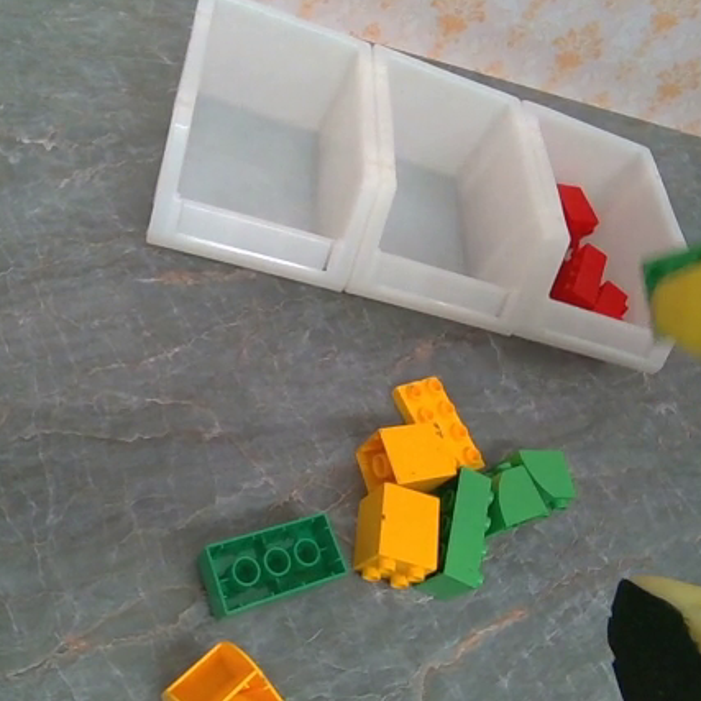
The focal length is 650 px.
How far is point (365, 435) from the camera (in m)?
0.378
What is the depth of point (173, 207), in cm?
35.6
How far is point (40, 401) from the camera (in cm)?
32.3
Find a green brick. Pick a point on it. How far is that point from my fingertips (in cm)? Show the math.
Where the fingertips would meet: at (289, 613), depth ≈ 9.4 cm
Green brick: at (276, 562), depth ≈ 30.8 cm
Ahead = object depth - fingertip depth = 30.8 - 9.4 = 21.4 cm
Right of the fingertips ≈ -0.3 cm
Down from the fingertips ≈ 5.5 cm
Distance = sqrt(ahead^2 + right^2 + down^2) = sqrt(21.4^2 + (-0.3)^2 + 5.5^2) = 22.1 cm
